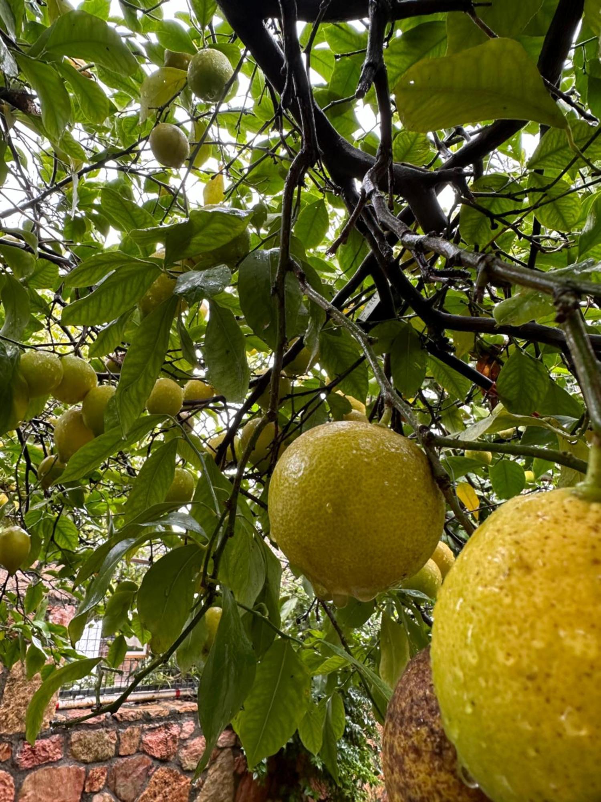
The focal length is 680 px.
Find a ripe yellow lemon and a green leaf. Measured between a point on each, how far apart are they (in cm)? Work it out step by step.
Ripe yellow lemon: pixel (355, 507), depth ≈ 27.1 cm
Green leaf: pixel (223, 677), depth ≈ 32.8 cm
Gap across the image ≈ 10.8 cm
Depth gap = 32.8 - 27.1 = 5.7 cm
Straight-line distance = √(gap across the image² + depth gap²) = √(10.8² + 5.7²) = 12.2 cm
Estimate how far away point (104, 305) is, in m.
0.418
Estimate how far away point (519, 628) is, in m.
0.190
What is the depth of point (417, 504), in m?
0.274
